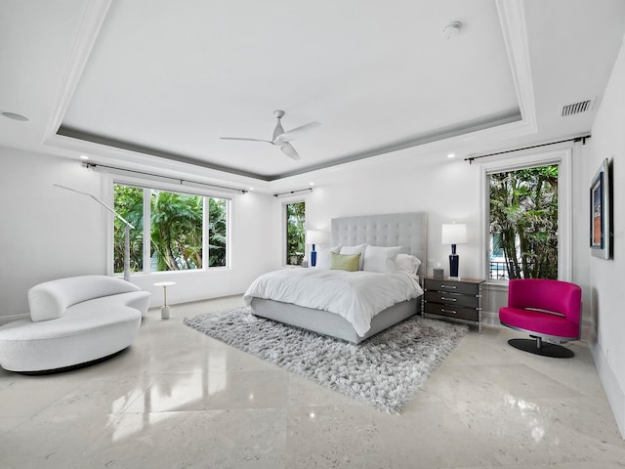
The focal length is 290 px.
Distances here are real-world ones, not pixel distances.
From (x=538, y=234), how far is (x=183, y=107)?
4.68 metres

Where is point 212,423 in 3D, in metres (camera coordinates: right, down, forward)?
(-0.65, 1.23, 1.90)

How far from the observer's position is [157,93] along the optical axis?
285 cm

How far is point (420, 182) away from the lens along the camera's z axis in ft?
15.6

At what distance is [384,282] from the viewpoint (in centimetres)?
354

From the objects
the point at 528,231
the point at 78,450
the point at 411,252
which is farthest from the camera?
the point at 411,252

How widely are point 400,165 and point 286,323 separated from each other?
2.99m

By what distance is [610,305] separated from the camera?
7.41ft

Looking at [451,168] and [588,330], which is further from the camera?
[451,168]

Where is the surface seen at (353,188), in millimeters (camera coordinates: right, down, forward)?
(779, -892, 5590)

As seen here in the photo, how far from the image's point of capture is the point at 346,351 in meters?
2.97

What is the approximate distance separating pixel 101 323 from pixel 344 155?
3.99m

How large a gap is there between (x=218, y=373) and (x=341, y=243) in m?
3.47

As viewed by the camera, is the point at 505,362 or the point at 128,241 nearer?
the point at 505,362

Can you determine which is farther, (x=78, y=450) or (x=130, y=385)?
(x=130, y=385)

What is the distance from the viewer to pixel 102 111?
10.6 feet

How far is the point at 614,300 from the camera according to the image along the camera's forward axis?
2.12m

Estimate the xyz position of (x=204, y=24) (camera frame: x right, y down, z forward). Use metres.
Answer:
(-0.73, -1.42, 1.97)

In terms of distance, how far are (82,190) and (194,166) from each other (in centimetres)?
162

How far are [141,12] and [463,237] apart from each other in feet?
13.4

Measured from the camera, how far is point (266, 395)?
87.7 inches

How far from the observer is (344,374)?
246 cm

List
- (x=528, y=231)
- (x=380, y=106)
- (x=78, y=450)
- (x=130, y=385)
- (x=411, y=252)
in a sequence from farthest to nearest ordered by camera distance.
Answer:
1. (x=411, y=252)
2. (x=528, y=231)
3. (x=380, y=106)
4. (x=130, y=385)
5. (x=78, y=450)
